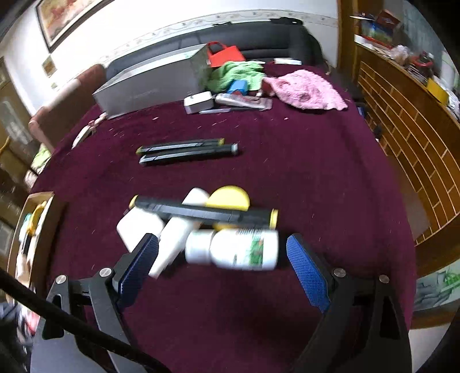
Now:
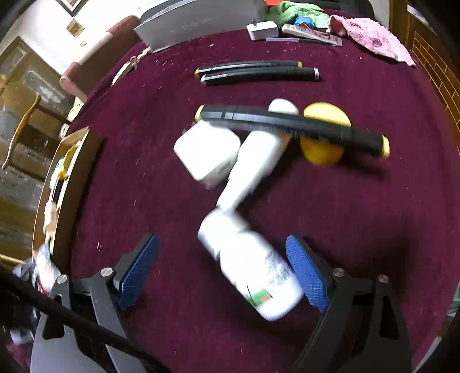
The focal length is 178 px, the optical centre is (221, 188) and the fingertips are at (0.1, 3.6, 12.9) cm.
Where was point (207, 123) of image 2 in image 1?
[140, 209]
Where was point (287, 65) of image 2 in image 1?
[210, 144]
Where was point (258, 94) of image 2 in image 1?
[185, 175]
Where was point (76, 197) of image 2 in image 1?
[45, 252]
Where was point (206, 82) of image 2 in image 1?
[145, 163]
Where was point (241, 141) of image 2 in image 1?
[164, 224]
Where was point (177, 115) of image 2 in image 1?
[122, 193]
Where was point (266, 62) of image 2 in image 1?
[193, 142]
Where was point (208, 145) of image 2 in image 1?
[140, 227]
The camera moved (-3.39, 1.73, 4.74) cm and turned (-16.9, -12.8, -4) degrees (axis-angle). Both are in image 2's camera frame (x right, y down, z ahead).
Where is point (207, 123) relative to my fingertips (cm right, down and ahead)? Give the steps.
In image 1: (140, 209)
Lens distortion: too large to triangulate
Estimated depth ~ 15.0 cm
Right of the camera ~ -1.2 cm
Down from the camera ~ -5.8 cm
From the fingertips = (right, down, depth) - fingertips = (-1.2, -5.8, 15.0) - (0.1, 3.6, 12.9) = (-1.3, -9.4, 2.1) cm
If I closed now, would that point be between the fingertips? no
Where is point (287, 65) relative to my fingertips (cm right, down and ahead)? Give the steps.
In image 1: (210, 144)
Lens distortion: too large to triangulate
Estimated depth ~ 15.8 cm
Right of the camera ~ 7.7 cm
Down from the camera ~ -14.3 cm
From the fingertips = (right, down, depth) - fingertips = (7.7, -14.3, 15.8) - (0.1, 3.6, 12.9) = (7.6, -17.9, 2.9) cm
If I closed now, would that point be between the fingertips? no
